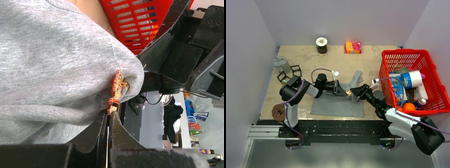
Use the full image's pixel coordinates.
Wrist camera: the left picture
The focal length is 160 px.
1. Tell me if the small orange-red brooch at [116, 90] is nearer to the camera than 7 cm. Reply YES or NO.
NO
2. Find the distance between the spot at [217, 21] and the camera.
18.6 cm
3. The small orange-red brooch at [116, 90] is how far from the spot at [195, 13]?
16.5 cm
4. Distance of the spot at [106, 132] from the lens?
9.6 cm
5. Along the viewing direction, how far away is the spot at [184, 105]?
258.8 cm
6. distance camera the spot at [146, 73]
47.3 cm
